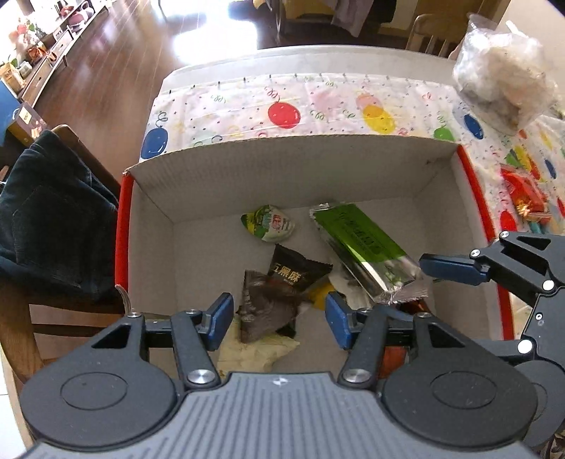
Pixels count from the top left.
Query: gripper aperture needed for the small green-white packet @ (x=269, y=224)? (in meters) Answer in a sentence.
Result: A gripper closing on the small green-white packet @ (x=269, y=224) needs an opening of about 0.041 m.
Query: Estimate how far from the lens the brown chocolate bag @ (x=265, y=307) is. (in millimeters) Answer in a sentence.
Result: Measured from the camera, the brown chocolate bag @ (x=265, y=307) is 202 mm away.
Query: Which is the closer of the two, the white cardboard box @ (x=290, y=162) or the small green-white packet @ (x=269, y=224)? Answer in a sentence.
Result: Between the white cardboard box @ (x=290, y=162) and the small green-white packet @ (x=269, y=224), the one closer to the camera is the white cardboard box.
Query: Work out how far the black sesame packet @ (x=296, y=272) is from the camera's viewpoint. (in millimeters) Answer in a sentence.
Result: The depth of the black sesame packet @ (x=296, y=272) is 223 mm.
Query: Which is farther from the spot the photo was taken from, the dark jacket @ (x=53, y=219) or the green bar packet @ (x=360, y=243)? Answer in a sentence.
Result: Seen from the camera, of the dark jacket @ (x=53, y=219) and the green bar packet @ (x=360, y=243) the further one is the dark jacket.
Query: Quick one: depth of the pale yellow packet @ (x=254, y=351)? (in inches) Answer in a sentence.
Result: In this image, the depth of the pale yellow packet @ (x=254, y=351) is roughly 7.4 in.
